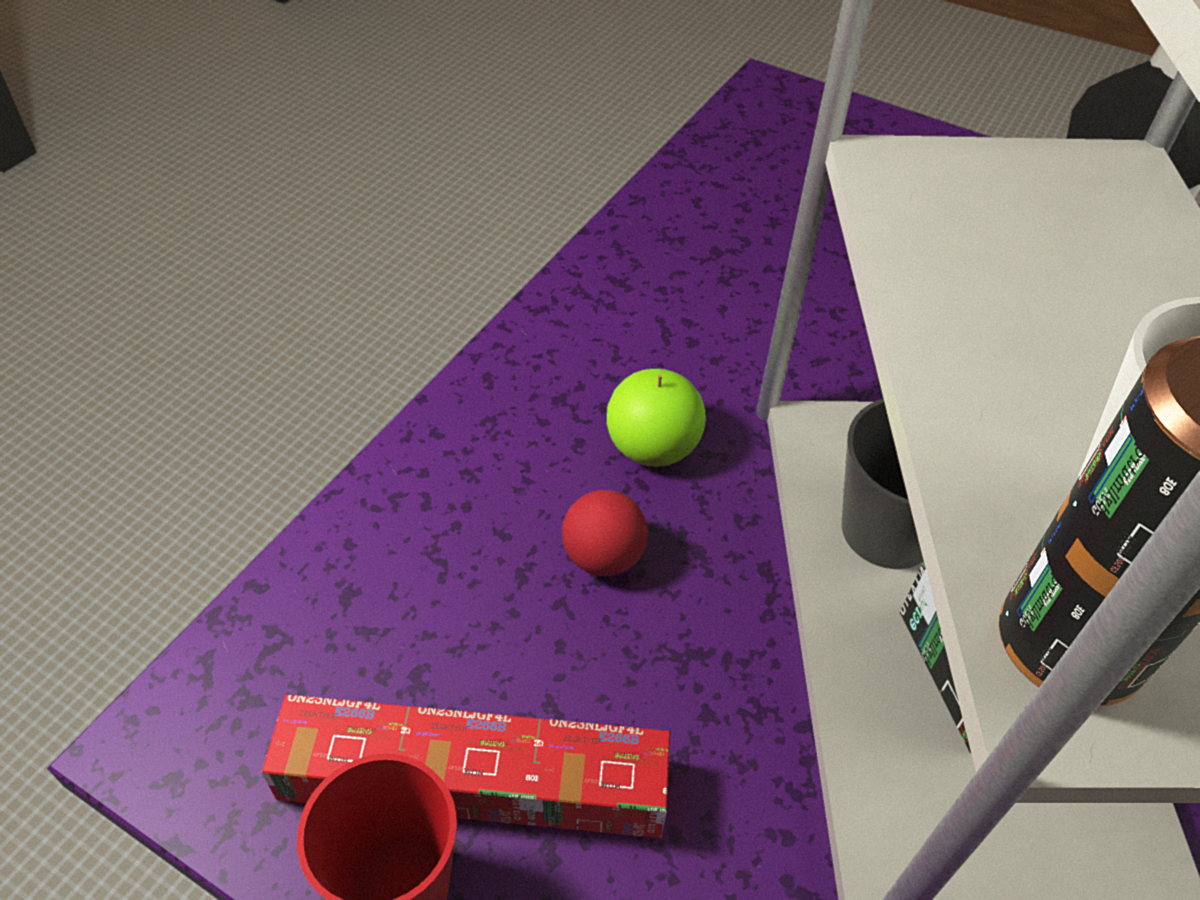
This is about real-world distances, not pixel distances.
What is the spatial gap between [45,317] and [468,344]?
4.556 ft

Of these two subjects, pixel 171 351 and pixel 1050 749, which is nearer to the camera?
pixel 1050 749

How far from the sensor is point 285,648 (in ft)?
2.08

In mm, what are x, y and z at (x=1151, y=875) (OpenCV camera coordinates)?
(287, 222, 550)

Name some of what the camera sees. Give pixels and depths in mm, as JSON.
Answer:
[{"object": "box", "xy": [484, 762], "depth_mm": 553}, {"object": "ball", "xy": [604, 533], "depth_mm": 636}]

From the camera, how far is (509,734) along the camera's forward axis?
563mm

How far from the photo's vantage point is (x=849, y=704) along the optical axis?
1.993 feet

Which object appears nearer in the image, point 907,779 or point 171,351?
point 907,779

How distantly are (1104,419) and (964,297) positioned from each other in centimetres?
14.2

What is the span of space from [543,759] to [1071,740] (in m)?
0.28

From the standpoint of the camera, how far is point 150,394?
1.76m

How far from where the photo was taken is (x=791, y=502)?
70.0 cm

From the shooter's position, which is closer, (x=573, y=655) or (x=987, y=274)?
(x=987, y=274)

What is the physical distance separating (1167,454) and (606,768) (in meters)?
0.35

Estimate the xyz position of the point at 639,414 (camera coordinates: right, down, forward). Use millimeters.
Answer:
(26, -23, 691)

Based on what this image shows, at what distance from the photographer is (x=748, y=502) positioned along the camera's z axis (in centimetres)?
71.6

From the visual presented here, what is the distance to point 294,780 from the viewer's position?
551 mm

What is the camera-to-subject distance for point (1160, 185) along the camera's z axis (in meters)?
0.57
